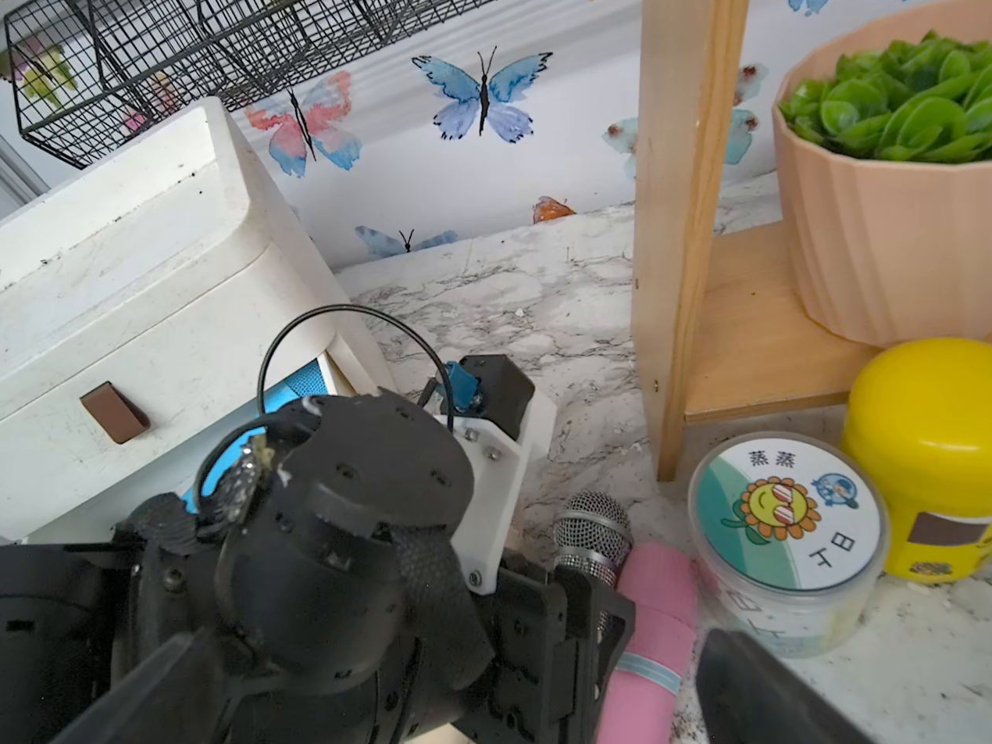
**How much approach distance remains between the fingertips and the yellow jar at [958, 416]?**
The yellow jar: 13 cm.

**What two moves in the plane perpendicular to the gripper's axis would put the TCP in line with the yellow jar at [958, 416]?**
Go 22 cm right and 3 cm down.

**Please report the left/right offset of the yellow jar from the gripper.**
It comes to 22 cm right.

